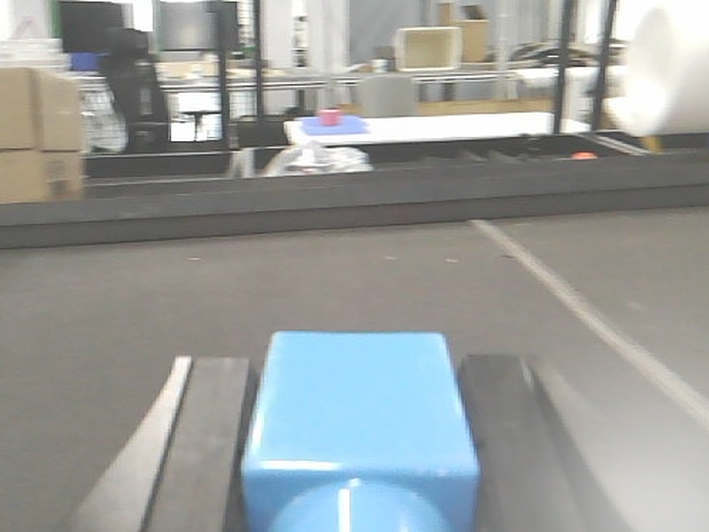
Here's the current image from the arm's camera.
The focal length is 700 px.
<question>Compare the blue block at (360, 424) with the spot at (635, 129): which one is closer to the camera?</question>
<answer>The blue block at (360, 424).</answer>
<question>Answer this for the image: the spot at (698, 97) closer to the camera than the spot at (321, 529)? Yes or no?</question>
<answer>No.</answer>
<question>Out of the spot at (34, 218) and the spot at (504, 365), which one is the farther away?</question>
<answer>The spot at (34, 218).</answer>
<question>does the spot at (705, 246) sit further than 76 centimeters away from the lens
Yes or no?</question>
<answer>Yes.</answer>
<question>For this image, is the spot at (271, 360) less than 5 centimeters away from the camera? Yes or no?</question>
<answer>No.</answer>
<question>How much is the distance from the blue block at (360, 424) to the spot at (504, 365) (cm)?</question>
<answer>2.7 centimeters.</answer>
